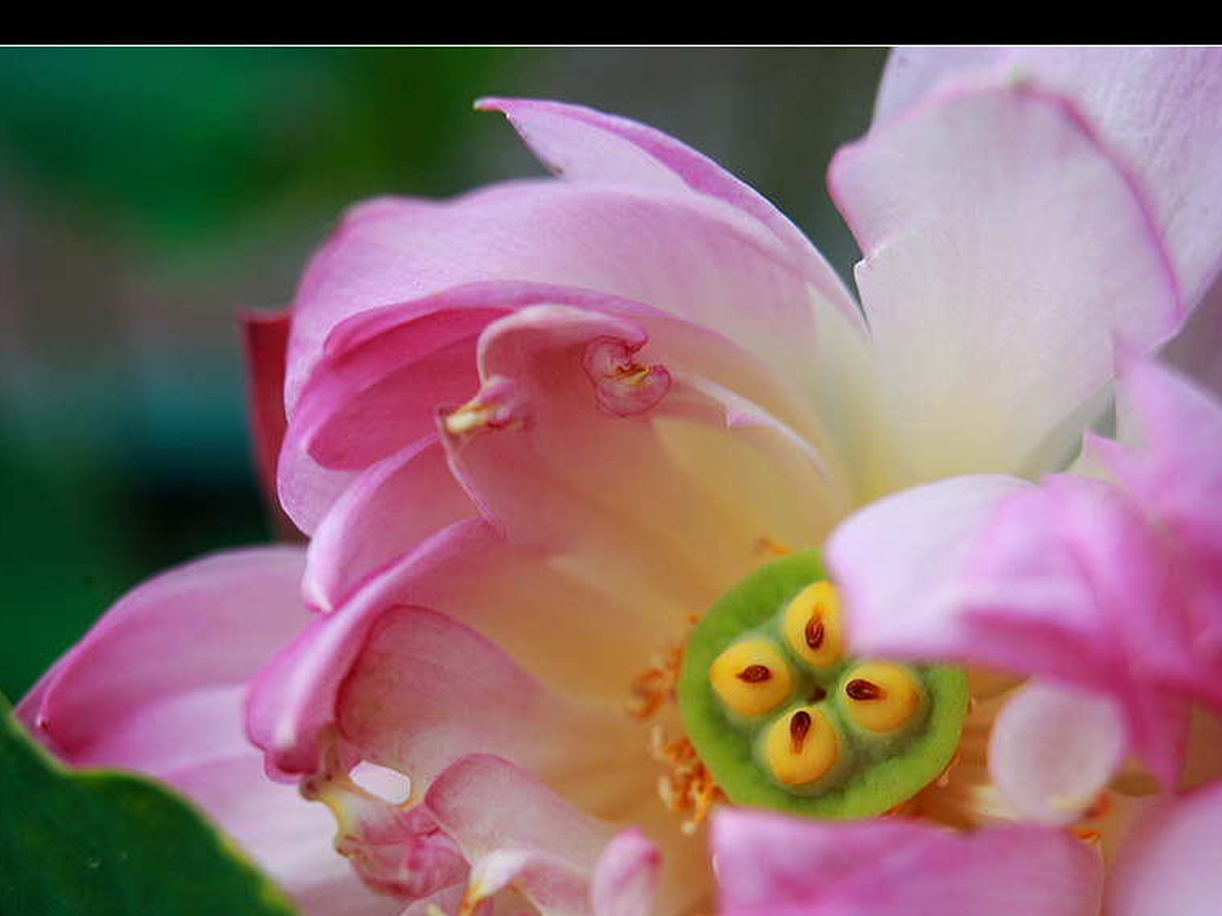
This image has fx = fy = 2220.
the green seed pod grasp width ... 2.4 centimetres
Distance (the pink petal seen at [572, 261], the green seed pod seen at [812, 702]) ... 4.4 centimetres
